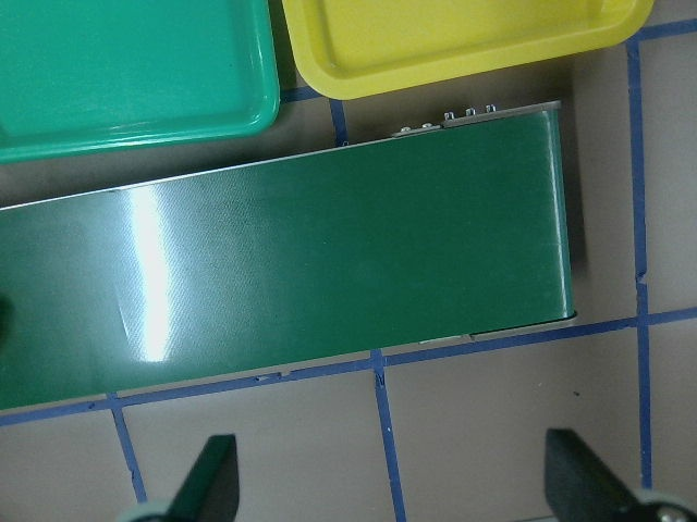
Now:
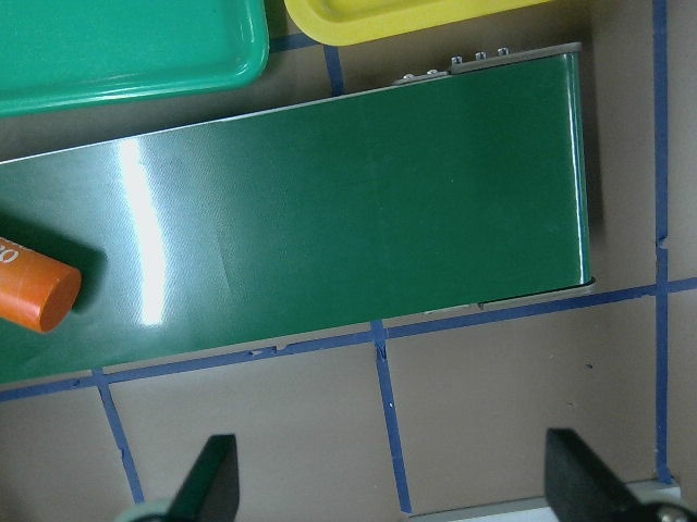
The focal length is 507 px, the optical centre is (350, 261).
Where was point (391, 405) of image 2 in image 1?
[389, 429]
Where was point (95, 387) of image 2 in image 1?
[109, 410]
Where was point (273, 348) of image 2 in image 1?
[278, 374]
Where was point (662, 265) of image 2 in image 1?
[642, 299]
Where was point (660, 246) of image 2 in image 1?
[640, 281]
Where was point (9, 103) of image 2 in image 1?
[41, 147]
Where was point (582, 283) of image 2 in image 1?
[565, 316]
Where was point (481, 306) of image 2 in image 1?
[472, 336]
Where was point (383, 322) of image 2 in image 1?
[382, 350]
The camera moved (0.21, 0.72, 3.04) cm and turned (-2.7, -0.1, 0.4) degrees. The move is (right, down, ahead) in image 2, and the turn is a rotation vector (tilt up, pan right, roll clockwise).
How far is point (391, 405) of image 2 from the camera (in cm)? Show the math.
Match in image 1: (389, 429)
Lens distortion: small
Corrected for the turn = (389, 429) rotated by (2.7, 0.1, -0.4) degrees = (390, 403)
Parallax in y = 403 - 405 = -2 px, too small to triangulate
Depth by eye ≈ 44.5 cm
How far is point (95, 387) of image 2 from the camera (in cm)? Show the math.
Match in image 1: (109, 410)
Lens distortion: small
Corrected for the turn = (109, 410) rotated by (2.7, 0.1, -0.4) degrees = (114, 386)
Parallax in x = 114 - 95 = 19 px
Pixels from centre = 114 - 350 = -236 px
Depth = (focal length * move right - pixels from centre * move ahead) / parallax = (507 * 0.21 - (-236) * 3.04) / 19 = (106.47 - (-717.44)) / 19 = 823.91 / 19 = 43.4 cm
